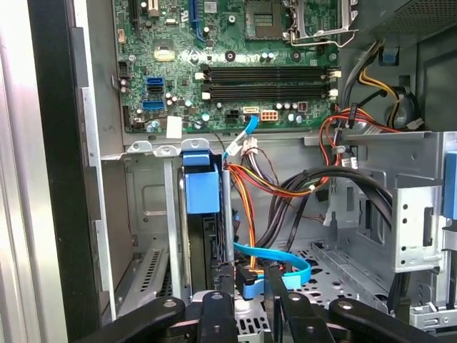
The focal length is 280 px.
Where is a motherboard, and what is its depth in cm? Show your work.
Position in the image: (213, 63)
Endpoints: (118, 67), (335, 67)
Apparent size = 335 - 118 = 217 px
Real size: about 24.3 cm
Depth = focal length * real size / apparent size = 280 * 24.3 / 217 = 31.4 cm
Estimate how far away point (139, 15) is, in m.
0.302
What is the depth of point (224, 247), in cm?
19.9
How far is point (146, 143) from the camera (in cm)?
17.5
